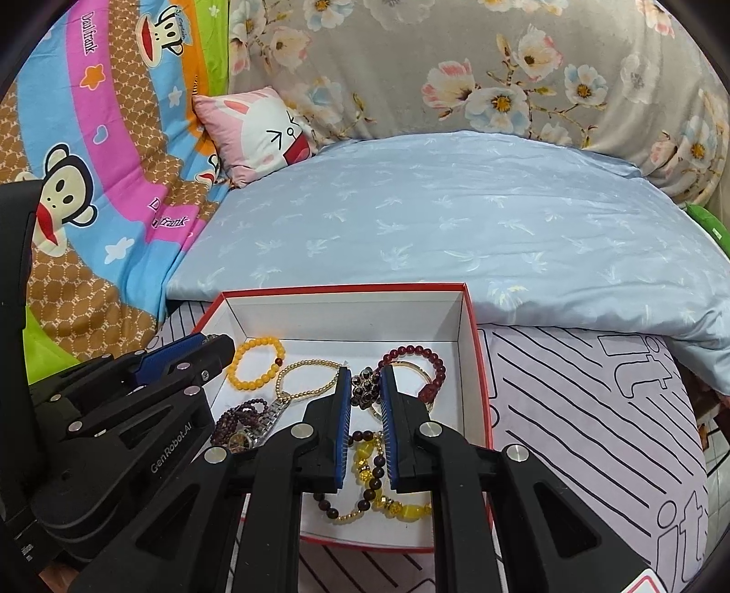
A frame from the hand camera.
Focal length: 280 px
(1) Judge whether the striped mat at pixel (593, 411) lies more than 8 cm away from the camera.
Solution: yes
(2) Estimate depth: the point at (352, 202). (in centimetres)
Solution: Depth: 45.5 cm.
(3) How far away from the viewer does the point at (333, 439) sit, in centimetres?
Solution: Its depth is about 7.4 cm.
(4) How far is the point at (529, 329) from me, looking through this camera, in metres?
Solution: Approximately 0.244 m.
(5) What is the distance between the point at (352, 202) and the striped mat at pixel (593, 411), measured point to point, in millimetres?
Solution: Somewhere around 443 mm.
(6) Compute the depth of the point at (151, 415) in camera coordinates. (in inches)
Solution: I'd say 2.7 in.
